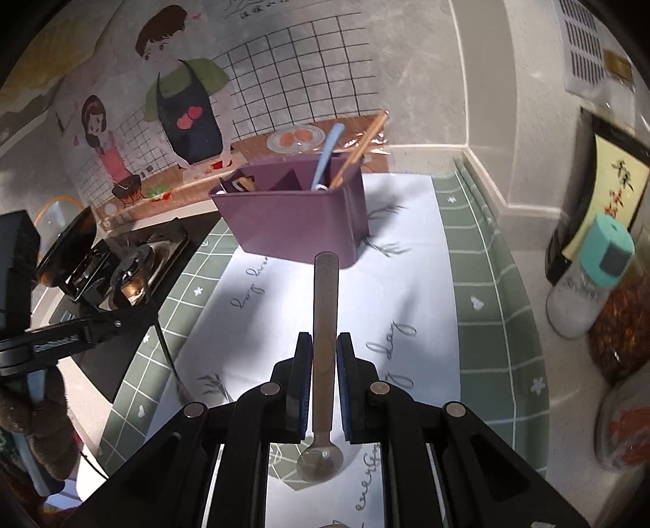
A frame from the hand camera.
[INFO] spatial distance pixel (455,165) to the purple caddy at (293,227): 31.8 cm.
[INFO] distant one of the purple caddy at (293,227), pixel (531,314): The purple caddy at (293,227).
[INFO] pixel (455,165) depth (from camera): 36.8 cm.
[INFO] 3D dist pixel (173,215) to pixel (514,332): 73.6 cm.
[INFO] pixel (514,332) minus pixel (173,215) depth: -39.9 cm.
